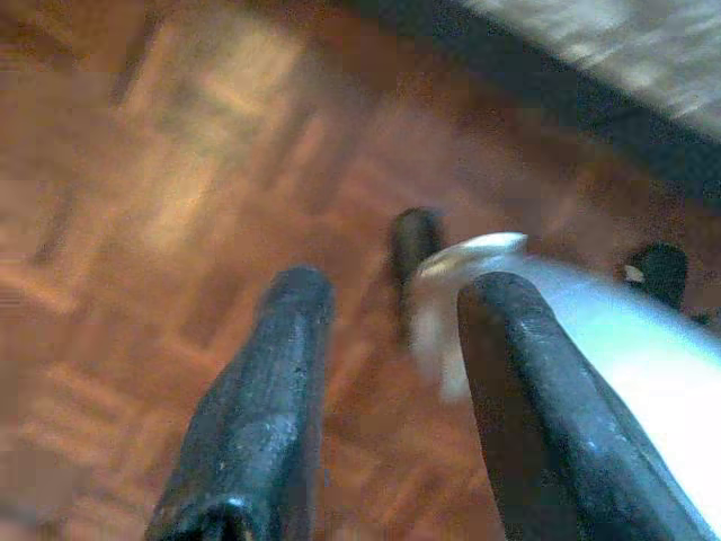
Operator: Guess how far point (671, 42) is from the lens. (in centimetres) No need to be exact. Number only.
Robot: 32
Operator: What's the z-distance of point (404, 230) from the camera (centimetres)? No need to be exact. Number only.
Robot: 61
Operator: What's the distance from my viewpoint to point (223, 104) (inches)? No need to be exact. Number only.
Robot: 24
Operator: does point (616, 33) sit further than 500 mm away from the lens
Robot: No.
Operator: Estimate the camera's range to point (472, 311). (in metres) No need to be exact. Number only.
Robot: 0.10
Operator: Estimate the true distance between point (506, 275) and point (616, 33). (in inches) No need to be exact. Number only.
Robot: 13
